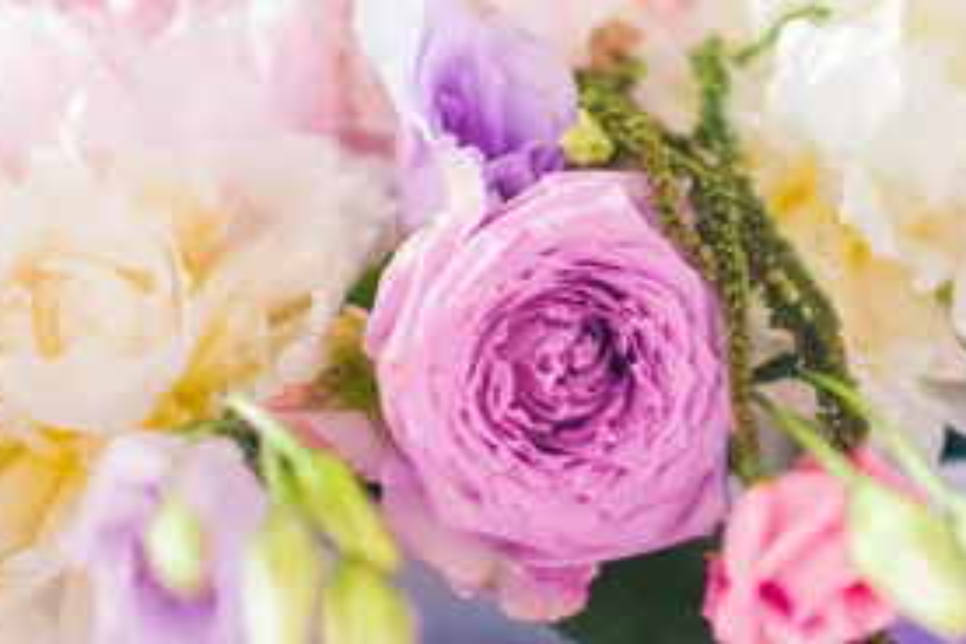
Input: I'm curious how wide the purple rose at column 551, row 390 is. In cm, please. A rough figure will do.
Output: 6 centimeters
Input: From where this photo was taken, how far away is the flower stem at column 820, row 348? In cm, please. A rough figure will do.
Output: 45 centimeters
